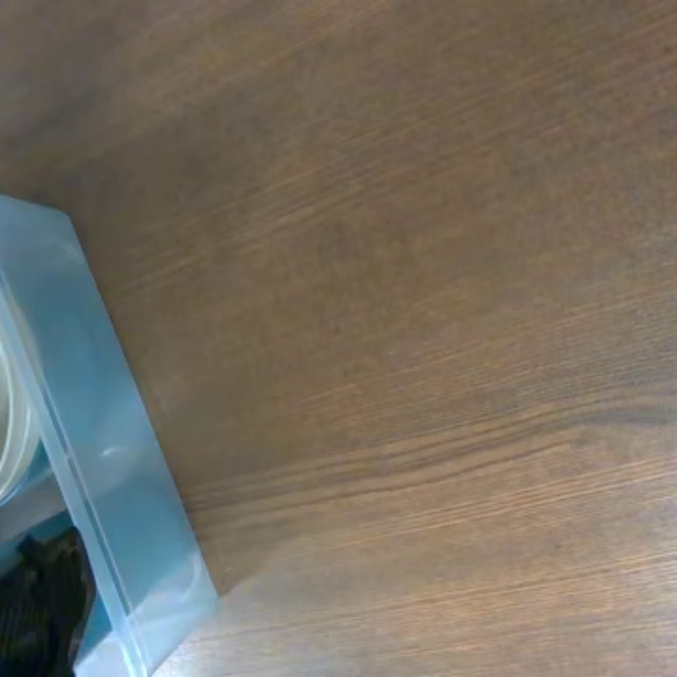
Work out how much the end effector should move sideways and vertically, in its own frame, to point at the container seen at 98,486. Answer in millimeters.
161 mm left, then 147 mm down
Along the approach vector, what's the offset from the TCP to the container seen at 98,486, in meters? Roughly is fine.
0.20 m
